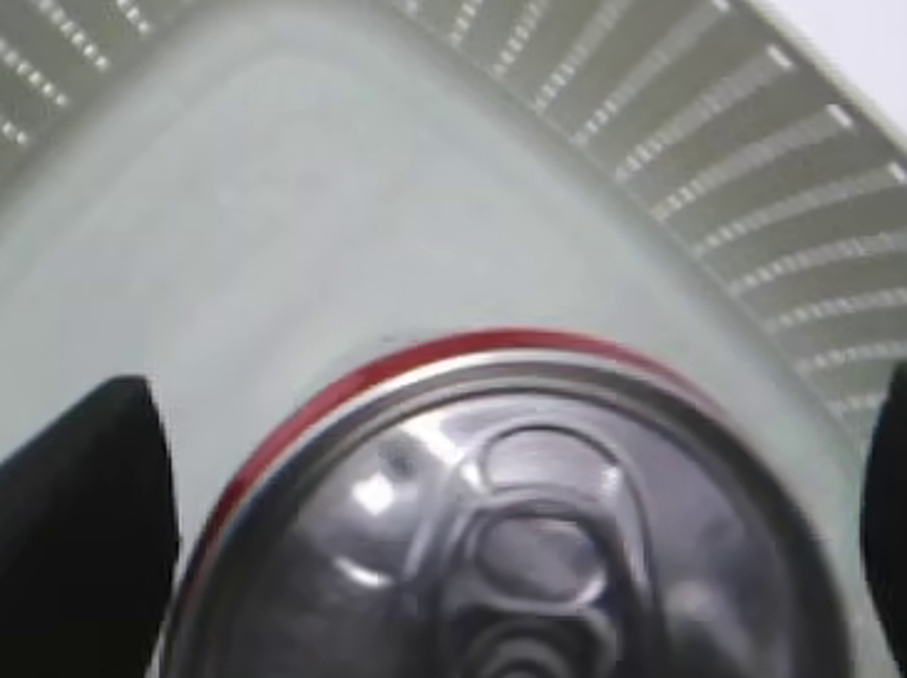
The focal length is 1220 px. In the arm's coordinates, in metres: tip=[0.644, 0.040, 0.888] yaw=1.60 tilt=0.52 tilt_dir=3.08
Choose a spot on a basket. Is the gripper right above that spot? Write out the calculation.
Basket: pixel (274, 63)
Going straight down, the gripper lands at: (491, 401)
Error right in the picture ≈ -0.041 m
Error up in the picture ≈ 0.064 m
Picture right, in the arm's axes = (cos(yaw), sin(yaw)) = (cos(1.60), sin(1.60)) = (-0.029, 1.000)
Picture up, in the arm's axes = (-sin(yaw), cos(yaw)) = (-1.000, -0.029)
Move = error right × picture right + error up × picture up = -0.041 × (-0.029, 1.000) + 0.064 × (-1.000, -0.029) = (-0.063, -0.043) m
New position = tip + move = (0.644, 0.040) + (-0.063, -0.043) = (0.581, -0.003) m
Length of the move = √((-0.063)² + (-0.043)²) = 0.076 m
Lined up (within 0.02 m)? 0.076 ≥ 0.02, so no
